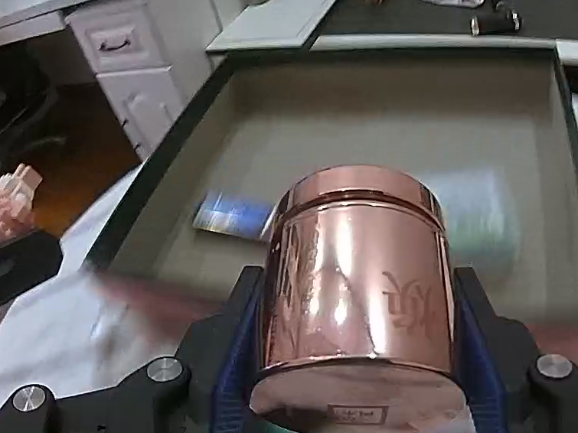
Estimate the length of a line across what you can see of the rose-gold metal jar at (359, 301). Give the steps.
True size: about 4.2 cm
Endpoints: (260, 311), (452, 293)
Apparent size = sqrt((452 - 260)^2 + (311 - 293)^2) = 193 px
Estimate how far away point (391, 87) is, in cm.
39.5
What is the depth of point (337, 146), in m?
0.37
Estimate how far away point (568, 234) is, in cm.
25.2
